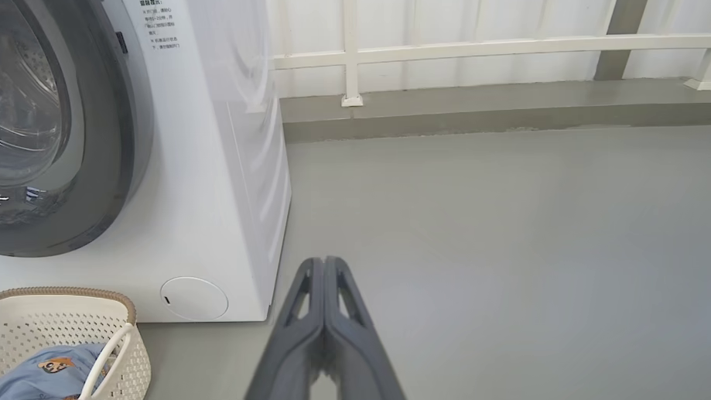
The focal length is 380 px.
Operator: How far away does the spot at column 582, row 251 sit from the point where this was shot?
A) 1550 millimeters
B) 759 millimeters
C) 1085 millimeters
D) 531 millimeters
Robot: B
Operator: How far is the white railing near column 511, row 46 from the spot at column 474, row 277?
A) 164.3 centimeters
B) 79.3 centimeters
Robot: B
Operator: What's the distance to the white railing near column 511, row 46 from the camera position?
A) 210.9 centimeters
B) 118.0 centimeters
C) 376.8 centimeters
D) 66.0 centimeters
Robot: B
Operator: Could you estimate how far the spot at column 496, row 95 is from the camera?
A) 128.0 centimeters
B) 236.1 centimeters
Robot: A
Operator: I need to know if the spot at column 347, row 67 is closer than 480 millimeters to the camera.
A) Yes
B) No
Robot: B
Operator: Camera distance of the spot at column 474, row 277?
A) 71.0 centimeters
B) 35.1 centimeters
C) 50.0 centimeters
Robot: A
